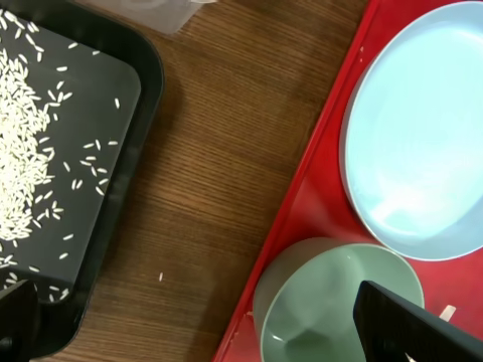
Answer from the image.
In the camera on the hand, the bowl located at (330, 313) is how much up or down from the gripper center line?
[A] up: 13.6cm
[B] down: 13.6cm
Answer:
[B]
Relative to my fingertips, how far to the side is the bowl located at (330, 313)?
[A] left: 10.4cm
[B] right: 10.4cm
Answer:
[B]
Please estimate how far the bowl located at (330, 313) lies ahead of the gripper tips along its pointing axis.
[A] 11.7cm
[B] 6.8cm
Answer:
[A]
